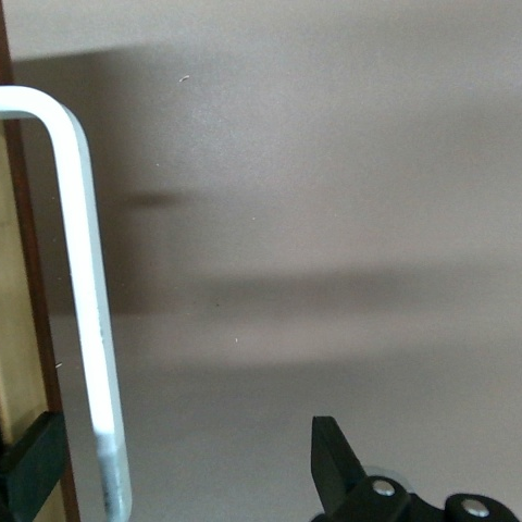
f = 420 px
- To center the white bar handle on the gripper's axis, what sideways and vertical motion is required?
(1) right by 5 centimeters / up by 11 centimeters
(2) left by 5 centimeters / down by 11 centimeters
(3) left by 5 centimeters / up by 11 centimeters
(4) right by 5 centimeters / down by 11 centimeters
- (3)
